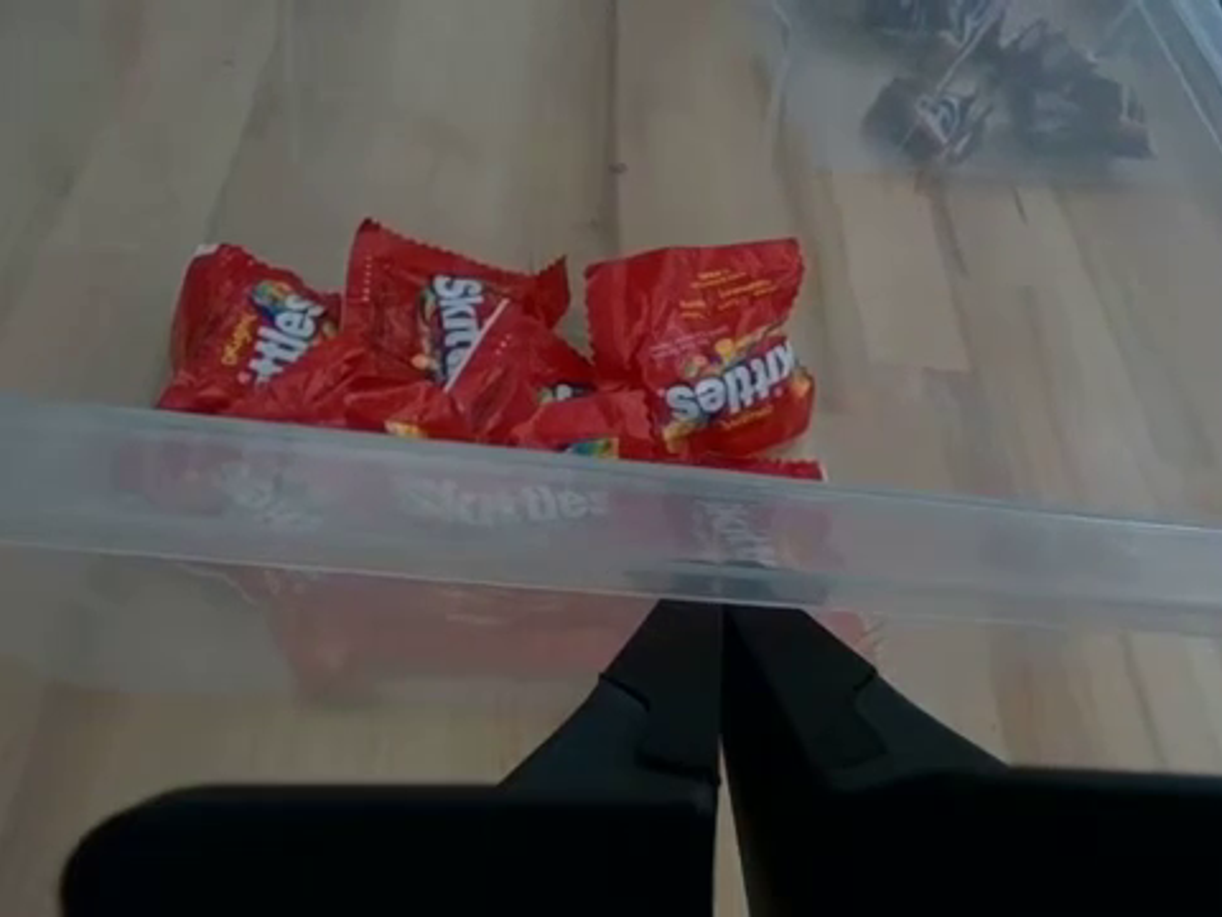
depth reading for the shiny red candy packet @ (x=686, y=304): 0.239 m
the shiny red candy packet @ (x=686, y=304) width, estimated: 0.058 m
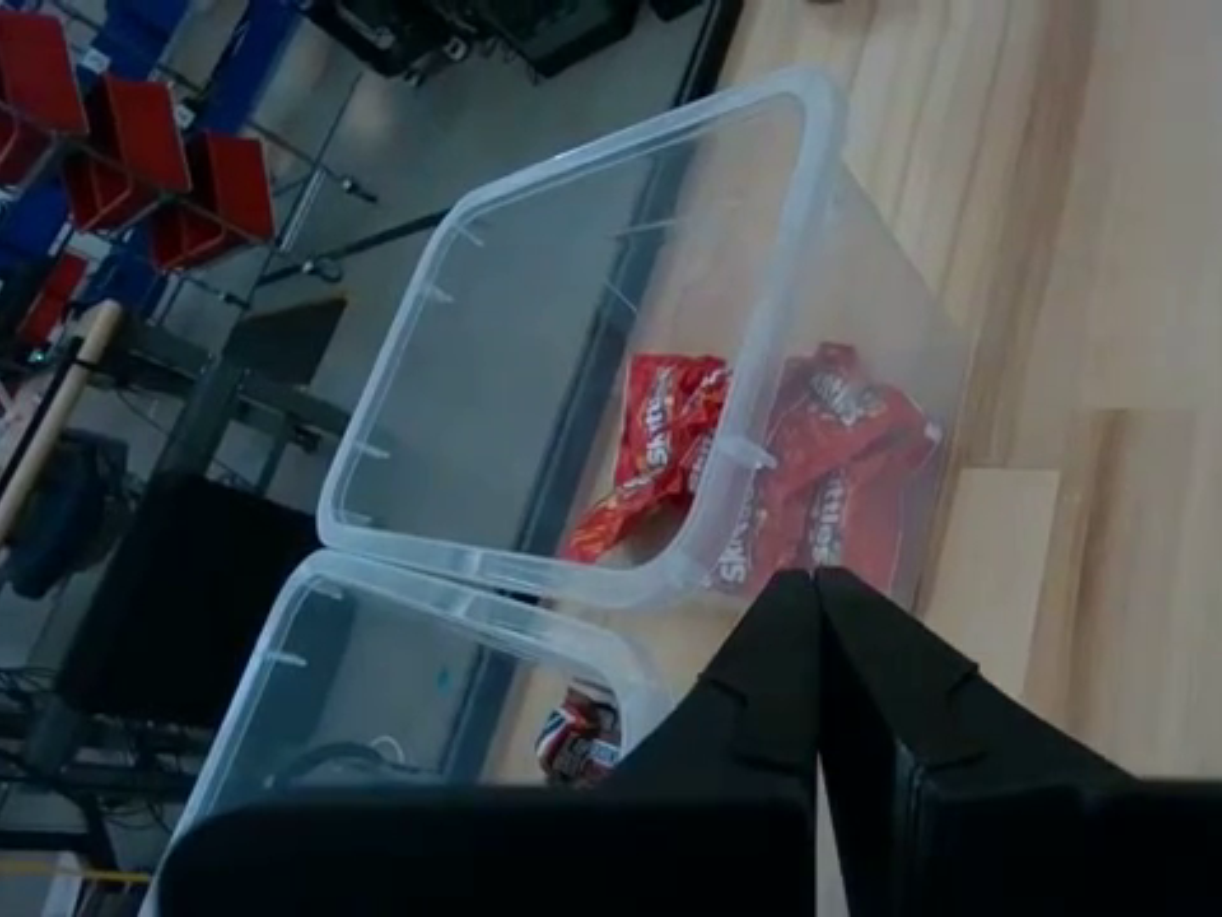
depth reading for the bin @ (x=596, y=243): 0.443 m
the bin @ (x=596, y=243) width, estimated: 0.269 m
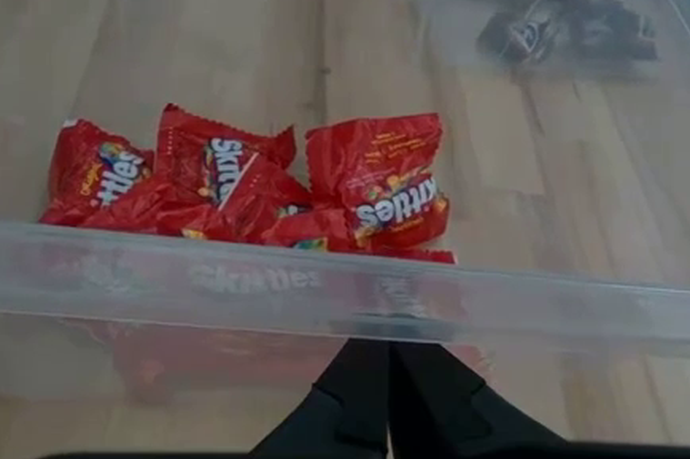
depth reading for the shiny red candy packet @ (x=369, y=153): 0.240 m
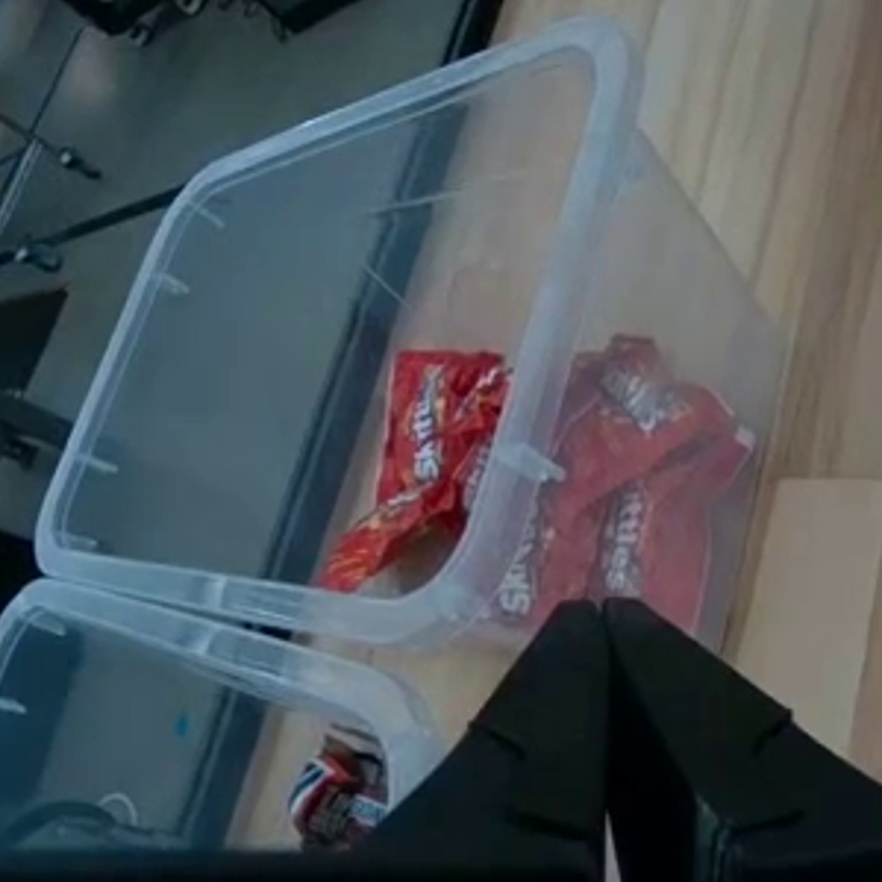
depth reading for the bin @ (x=565, y=277): 0.242 m
